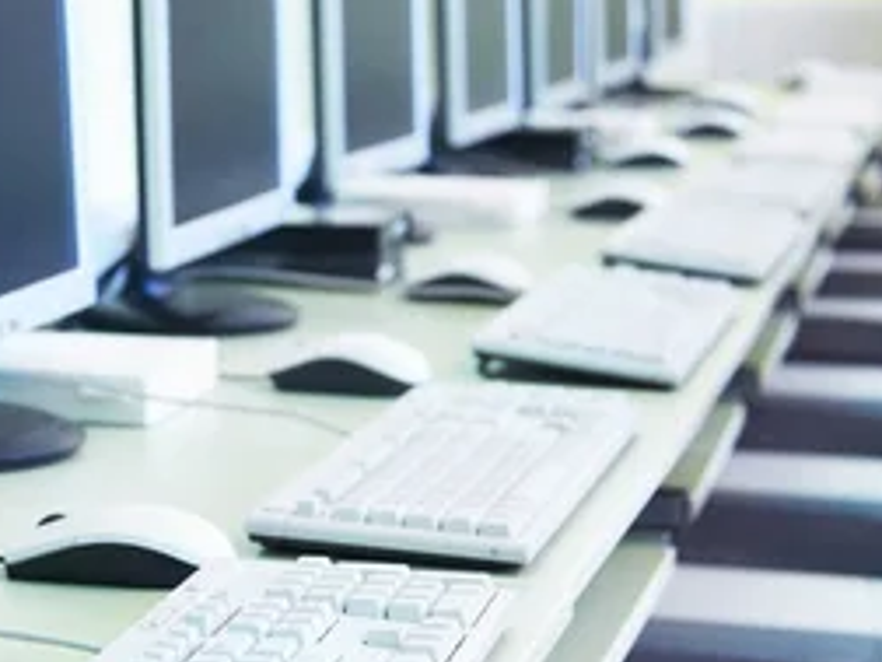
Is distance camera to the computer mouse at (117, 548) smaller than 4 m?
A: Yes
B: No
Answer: A
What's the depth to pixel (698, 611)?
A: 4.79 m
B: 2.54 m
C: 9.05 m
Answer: B
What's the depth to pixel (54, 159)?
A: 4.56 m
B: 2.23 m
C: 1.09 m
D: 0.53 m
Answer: B
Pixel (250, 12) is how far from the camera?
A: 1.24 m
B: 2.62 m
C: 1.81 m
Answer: B
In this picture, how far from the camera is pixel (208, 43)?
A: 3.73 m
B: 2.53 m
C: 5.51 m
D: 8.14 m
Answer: B
